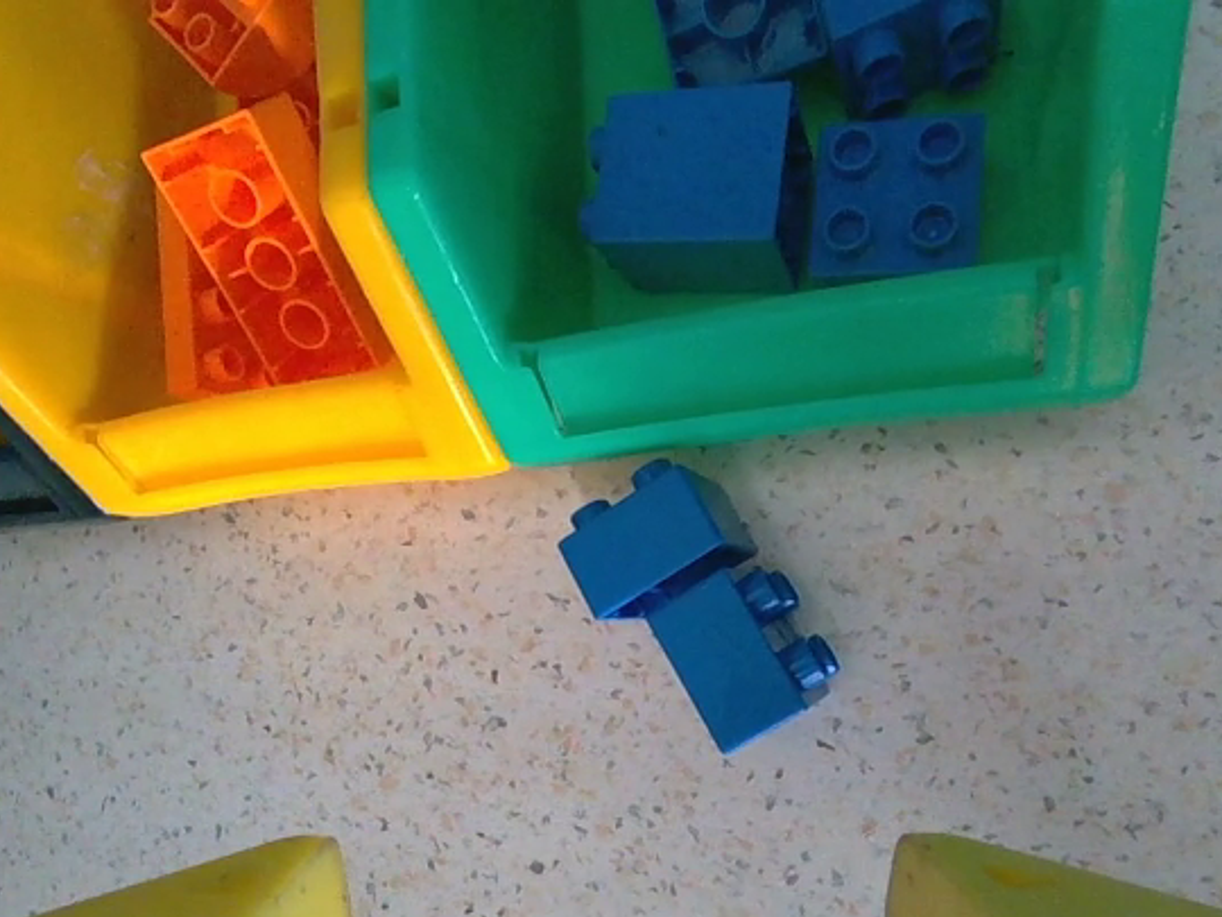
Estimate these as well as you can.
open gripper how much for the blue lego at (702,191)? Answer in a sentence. The real-world width of the blue lego at (702,191) is close to 4.4 cm.
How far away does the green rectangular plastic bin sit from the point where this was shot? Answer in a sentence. From the viewpoint of this photo, the green rectangular plastic bin is 17.1 cm away.
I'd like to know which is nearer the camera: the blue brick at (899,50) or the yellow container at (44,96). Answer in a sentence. Of the blue brick at (899,50) and the yellow container at (44,96), the lower depth value goes to the blue brick.
